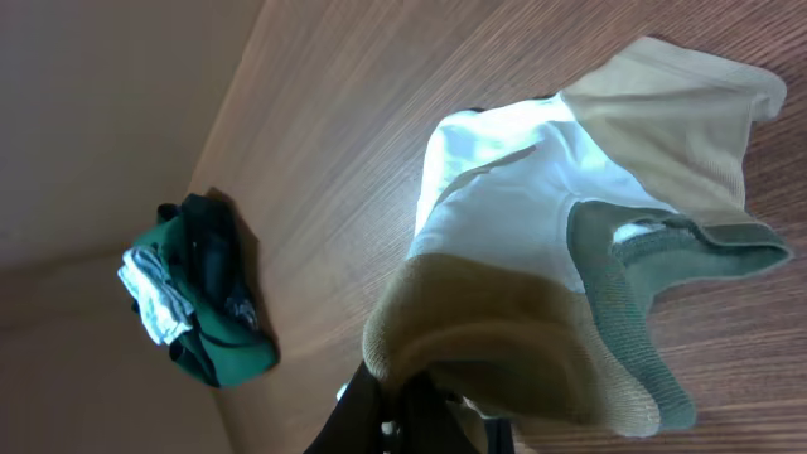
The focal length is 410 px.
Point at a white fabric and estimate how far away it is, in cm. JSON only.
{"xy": [167, 309], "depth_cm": 57.9}
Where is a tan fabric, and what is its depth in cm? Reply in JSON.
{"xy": [668, 105], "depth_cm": 20.3}
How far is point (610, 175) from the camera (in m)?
0.212
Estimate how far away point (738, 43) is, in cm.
18.9
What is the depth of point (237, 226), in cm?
63.6
